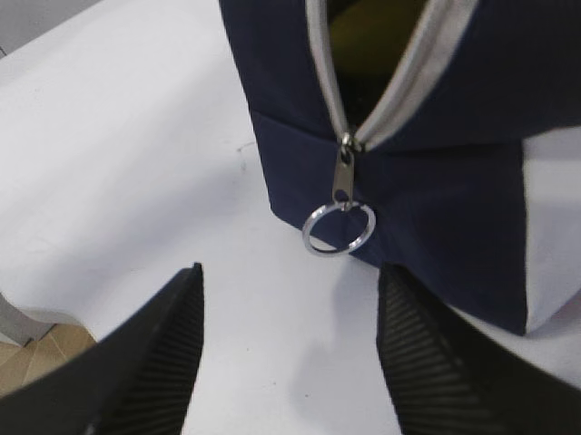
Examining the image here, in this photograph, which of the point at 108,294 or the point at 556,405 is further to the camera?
the point at 108,294

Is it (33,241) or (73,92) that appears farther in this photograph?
(73,92)

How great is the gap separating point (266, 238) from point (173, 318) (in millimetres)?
165

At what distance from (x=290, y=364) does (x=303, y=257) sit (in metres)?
0.06

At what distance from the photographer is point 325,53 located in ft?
0.41

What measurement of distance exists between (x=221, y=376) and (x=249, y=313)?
3.3 cm

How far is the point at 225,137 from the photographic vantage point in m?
0.33

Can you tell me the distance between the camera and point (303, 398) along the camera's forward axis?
19.7 cm

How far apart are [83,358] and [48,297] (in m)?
0.22

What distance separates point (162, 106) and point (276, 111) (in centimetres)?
25.6

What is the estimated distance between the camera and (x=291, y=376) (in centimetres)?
20.5

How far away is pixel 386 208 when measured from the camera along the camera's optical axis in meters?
0.17

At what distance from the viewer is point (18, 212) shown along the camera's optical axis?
1.097 ft

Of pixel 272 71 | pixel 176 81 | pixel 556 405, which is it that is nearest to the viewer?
pixel 556 405

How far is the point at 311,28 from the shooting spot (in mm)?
120

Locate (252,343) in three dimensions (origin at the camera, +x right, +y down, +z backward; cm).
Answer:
(-1.9, 7.1, -22.0)

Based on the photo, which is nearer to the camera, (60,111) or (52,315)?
(52,315)

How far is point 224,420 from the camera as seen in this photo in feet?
0.65

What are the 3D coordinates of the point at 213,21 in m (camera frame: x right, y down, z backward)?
(-0.086, -0.197, -0.490)

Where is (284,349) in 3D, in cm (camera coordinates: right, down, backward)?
(-0.4, 7.1, -21.5)

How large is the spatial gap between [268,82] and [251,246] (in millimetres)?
126

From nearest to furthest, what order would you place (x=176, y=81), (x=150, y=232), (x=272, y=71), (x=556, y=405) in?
(x=556, y=405), (x=272, y=71), (x=150, y=232), (x=176, y=81)

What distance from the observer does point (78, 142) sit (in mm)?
384
